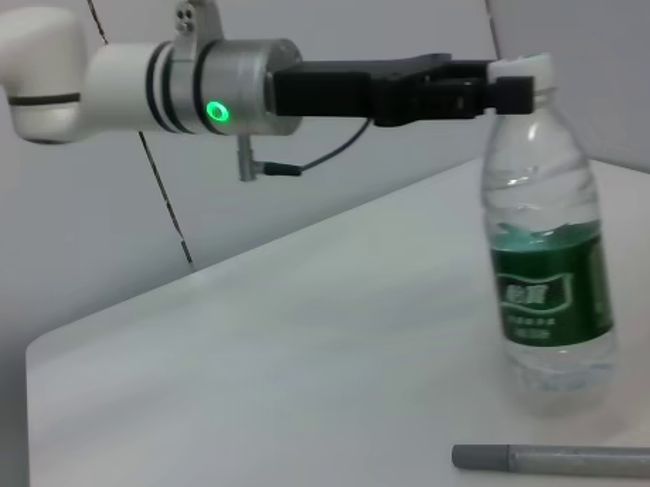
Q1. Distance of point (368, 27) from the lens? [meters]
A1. Depth: 0.919 m.

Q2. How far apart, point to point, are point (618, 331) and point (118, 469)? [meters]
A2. It comes to 0.352 m.

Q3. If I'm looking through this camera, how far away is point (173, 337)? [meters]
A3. 0.774 m or so.

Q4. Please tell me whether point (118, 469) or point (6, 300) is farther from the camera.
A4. point (6, 300)

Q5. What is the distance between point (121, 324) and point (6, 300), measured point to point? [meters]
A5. Close to 0.131 m.

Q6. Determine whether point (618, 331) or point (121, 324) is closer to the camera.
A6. It's point (618, 331).

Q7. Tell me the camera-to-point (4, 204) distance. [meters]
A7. Looks like 0.850 m.

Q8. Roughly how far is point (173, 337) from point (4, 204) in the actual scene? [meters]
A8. It's about 0.232 m.

